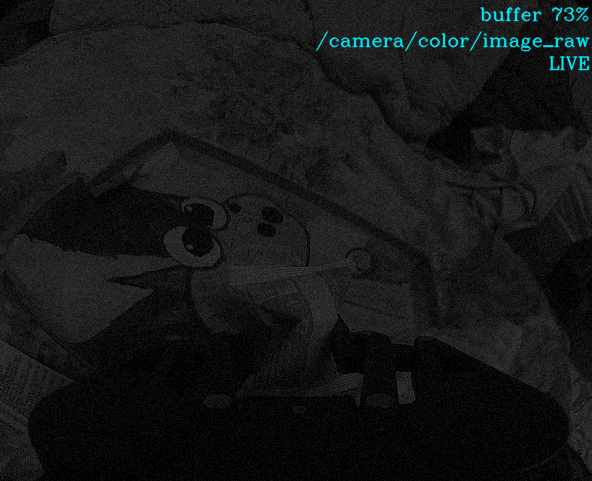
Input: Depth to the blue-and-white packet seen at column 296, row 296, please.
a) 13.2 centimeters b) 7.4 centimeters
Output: a)
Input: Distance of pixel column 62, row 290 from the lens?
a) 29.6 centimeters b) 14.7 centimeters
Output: b)
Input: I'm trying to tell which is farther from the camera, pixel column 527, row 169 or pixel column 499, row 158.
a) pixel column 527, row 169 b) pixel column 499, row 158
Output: b)
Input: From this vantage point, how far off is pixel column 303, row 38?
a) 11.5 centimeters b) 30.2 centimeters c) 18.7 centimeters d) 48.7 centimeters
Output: d)
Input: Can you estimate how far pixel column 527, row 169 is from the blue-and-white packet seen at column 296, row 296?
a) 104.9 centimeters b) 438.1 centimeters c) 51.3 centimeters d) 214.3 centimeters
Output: c)
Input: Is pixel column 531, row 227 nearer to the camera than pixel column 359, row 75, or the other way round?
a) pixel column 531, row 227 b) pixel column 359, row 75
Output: a)
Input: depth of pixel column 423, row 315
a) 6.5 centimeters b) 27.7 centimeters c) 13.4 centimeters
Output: b)
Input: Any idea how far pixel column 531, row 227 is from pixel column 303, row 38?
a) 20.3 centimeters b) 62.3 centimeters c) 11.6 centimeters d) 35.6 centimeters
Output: b)
